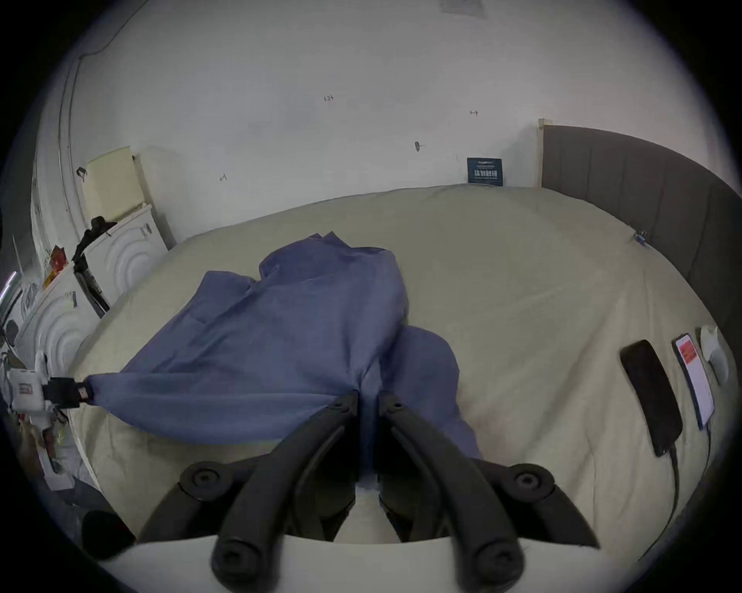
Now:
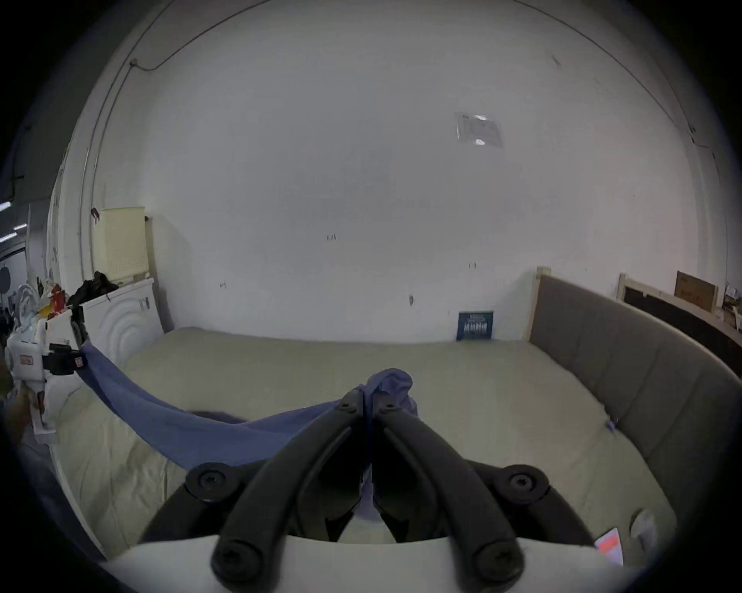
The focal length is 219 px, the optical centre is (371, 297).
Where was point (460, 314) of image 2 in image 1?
[469, 159]
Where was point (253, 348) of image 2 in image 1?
[261, 220]
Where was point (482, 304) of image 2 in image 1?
[488, 150]
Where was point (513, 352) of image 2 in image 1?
[527, 190]
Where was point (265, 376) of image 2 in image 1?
[277, 227]
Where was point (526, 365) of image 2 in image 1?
[542, 196]
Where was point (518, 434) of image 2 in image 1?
[552, 226]
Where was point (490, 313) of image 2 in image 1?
[499, 160]
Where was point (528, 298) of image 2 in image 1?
[534, 150]
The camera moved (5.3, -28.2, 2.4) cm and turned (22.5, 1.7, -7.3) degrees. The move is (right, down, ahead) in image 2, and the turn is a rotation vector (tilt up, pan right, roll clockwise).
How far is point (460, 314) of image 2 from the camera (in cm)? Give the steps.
In image 1: (469, 159)
Lens distortion: too large to triangulate
Depth ≈ 94.0 cm
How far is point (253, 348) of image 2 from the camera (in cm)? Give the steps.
In image 1: (261, 220)
Lens distortion: too large to triangulate
Depth ≈ 88.9 cm
